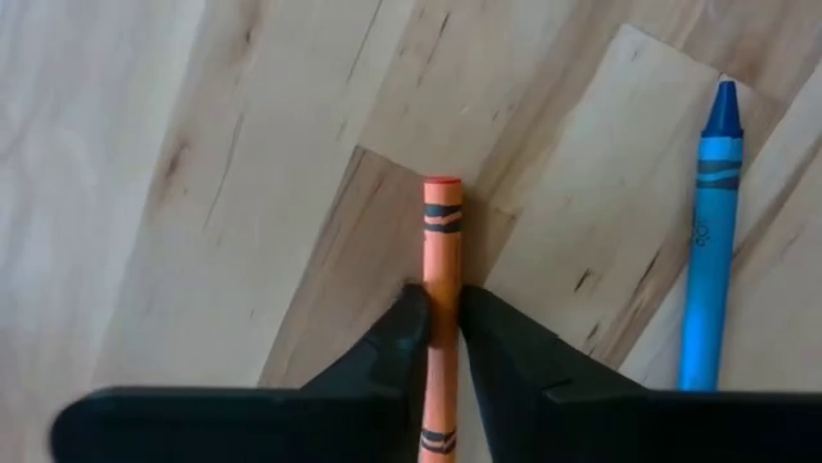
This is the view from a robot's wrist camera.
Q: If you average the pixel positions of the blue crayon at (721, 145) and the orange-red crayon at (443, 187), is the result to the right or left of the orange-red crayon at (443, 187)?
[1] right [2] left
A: 1
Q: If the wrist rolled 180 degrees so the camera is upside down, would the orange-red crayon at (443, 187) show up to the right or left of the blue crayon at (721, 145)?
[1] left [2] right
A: 2
